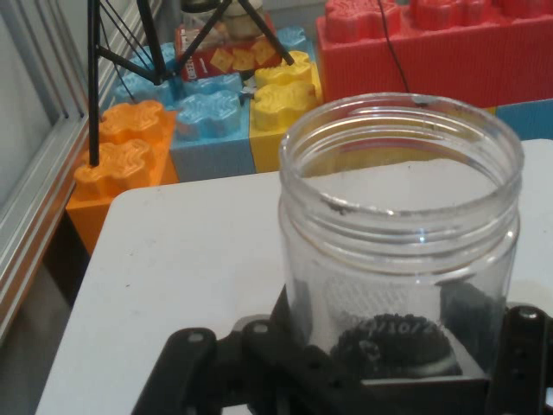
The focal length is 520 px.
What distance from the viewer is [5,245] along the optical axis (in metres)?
0.71

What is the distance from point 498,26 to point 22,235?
78.9cm

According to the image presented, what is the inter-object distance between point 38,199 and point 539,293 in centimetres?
68.2

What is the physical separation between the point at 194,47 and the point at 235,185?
436 millimetres

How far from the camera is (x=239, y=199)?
0.66 m

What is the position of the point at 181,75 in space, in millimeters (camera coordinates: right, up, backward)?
(-196, 266, -1065)

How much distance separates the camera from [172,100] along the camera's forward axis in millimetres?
1078

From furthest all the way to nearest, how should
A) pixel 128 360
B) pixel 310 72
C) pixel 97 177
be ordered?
pixel 310 72 > pixel 97 177 > pixel 128 360

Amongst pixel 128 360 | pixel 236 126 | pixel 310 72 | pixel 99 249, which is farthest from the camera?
pixel 310 72

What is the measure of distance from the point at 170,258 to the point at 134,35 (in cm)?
82.8

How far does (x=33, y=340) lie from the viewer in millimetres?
862

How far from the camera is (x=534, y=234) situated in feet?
1.82

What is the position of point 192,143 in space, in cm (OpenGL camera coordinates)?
(-15.8, 11.4, -95.5)

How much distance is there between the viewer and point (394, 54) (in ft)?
2.80

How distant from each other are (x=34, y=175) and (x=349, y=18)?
1.844 ft

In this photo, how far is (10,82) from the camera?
0.89 m

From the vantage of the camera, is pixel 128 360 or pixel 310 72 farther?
pixel 310 72

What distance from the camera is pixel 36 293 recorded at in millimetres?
888

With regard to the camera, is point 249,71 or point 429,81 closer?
point 429,81

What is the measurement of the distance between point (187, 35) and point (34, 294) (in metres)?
0.58

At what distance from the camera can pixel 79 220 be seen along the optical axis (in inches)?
33.70

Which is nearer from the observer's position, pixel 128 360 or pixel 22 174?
pixel 128 360

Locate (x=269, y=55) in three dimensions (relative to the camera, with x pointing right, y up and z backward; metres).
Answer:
(-0.019, 0.309, -1.074)
